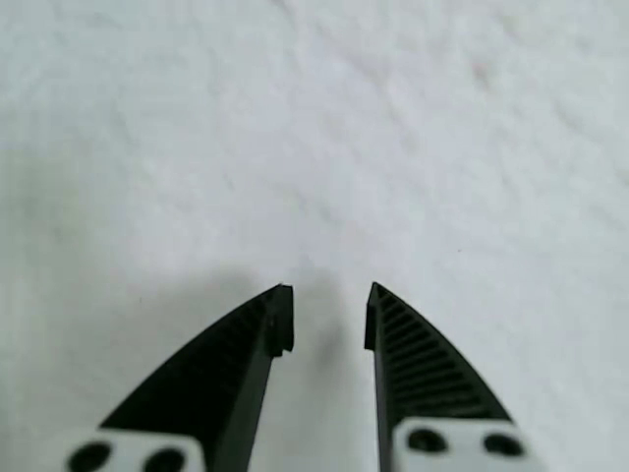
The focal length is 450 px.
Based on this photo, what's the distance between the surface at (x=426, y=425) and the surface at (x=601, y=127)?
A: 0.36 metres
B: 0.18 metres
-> B
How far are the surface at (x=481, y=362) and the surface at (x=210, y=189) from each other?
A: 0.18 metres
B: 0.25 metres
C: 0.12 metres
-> C
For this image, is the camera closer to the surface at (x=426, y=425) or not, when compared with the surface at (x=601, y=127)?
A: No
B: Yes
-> B
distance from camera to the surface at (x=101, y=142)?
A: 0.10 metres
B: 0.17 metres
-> B
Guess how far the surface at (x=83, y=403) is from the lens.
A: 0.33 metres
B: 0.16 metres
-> B
